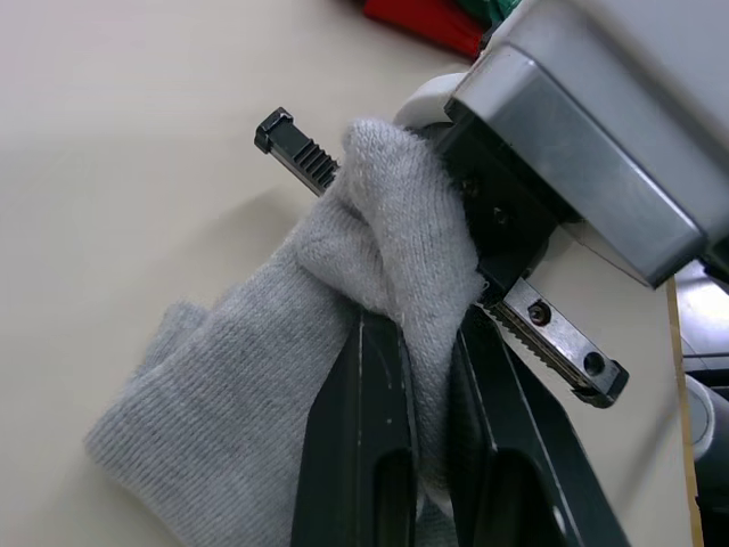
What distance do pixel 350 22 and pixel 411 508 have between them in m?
0.24

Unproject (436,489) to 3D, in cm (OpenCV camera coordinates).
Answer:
(1.2, 3.5, 7.0)

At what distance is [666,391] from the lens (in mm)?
185

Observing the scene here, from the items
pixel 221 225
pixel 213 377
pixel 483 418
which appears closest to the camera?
pixel 483 418

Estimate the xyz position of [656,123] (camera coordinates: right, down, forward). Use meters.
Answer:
(0.040, -0.020, 0.060)

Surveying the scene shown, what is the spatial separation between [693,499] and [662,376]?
0.155ft

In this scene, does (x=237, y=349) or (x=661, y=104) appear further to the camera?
(x=237, y=349)

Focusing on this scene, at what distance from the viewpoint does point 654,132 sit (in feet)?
0.20

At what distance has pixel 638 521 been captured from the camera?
152 millimetres

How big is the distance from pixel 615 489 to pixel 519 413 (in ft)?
0.43

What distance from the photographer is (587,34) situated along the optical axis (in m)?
0.06

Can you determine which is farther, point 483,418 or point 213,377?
point 213,377

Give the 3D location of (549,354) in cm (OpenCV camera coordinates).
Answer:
(4.1, 1.9, 9.8)

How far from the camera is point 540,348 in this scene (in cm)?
9.8

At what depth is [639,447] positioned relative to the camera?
0.17 metres

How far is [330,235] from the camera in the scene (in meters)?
0.09

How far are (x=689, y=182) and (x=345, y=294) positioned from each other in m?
0.06

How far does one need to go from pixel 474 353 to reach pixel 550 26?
0.05 m

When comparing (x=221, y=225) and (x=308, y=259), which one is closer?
(x=308, y=259)

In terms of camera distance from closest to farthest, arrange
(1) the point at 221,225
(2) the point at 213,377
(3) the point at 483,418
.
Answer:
(3) the point at 483,418 → (2) the point at 213,377 → (1) the point at 221,225

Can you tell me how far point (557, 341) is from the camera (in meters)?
0.09

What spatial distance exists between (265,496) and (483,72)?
8.2 cm

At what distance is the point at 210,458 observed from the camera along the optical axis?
0.267ft
